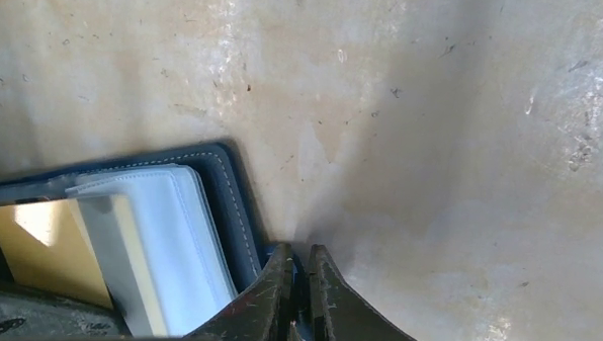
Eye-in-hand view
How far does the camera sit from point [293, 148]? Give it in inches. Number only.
5.6
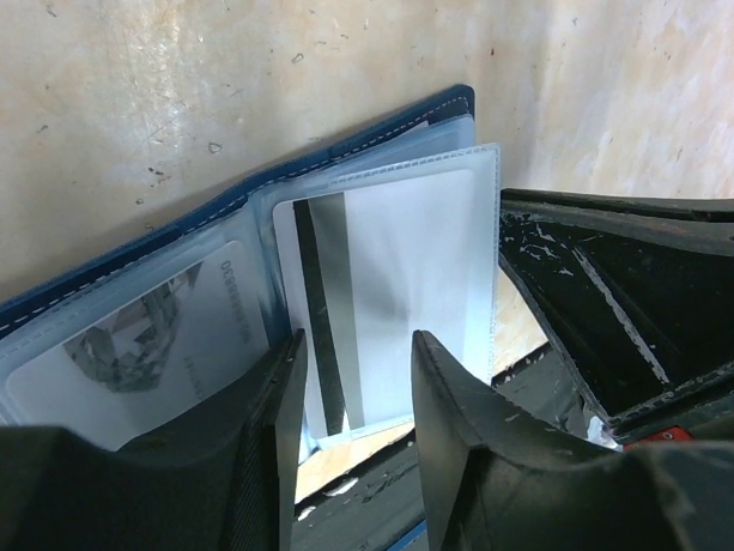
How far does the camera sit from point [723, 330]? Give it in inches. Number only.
5.6
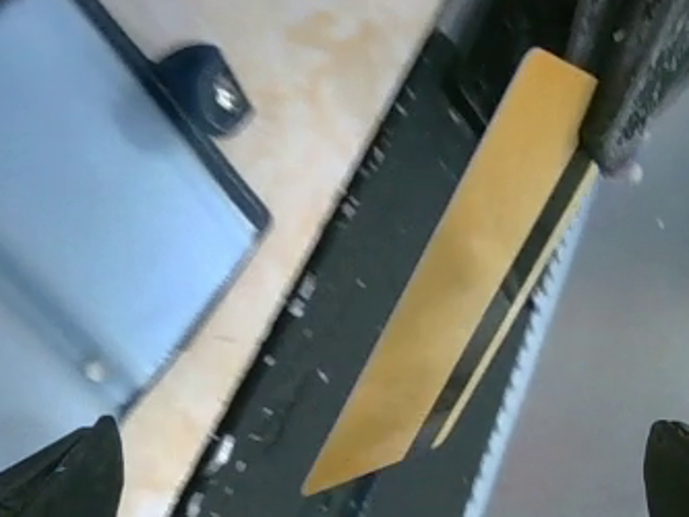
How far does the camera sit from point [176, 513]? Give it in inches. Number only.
10.5
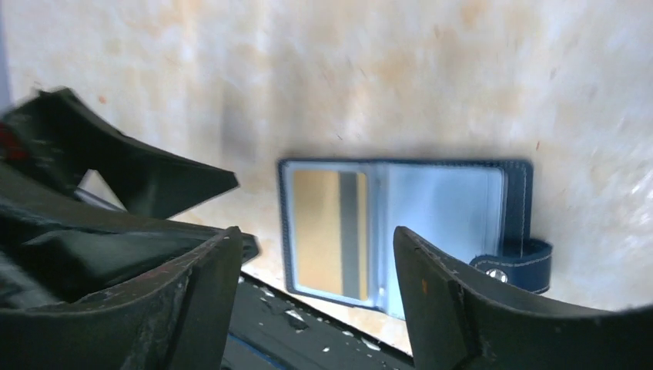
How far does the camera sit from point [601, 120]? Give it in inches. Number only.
5.9
